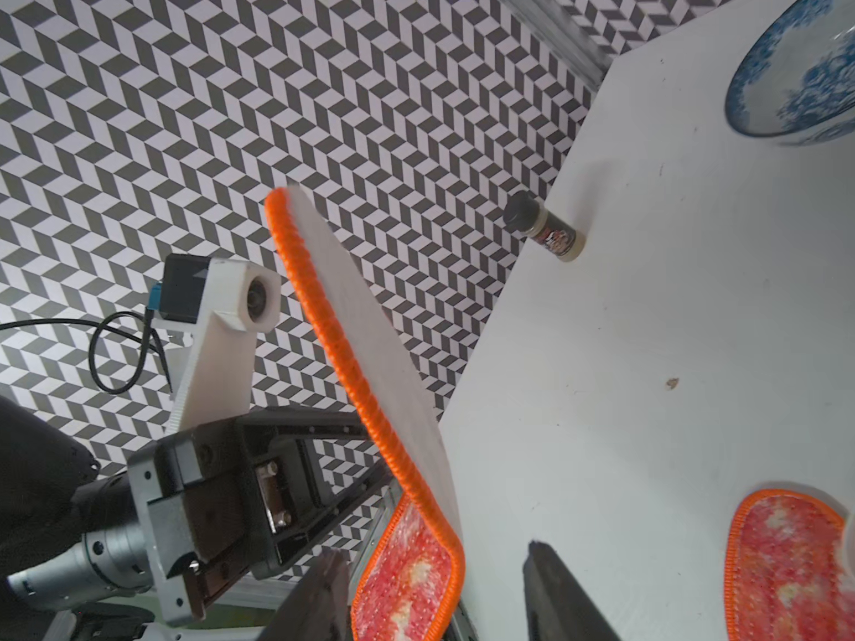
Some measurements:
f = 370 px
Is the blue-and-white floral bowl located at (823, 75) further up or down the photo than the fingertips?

up

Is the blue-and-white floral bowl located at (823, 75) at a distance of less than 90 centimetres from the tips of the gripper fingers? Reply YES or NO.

YES

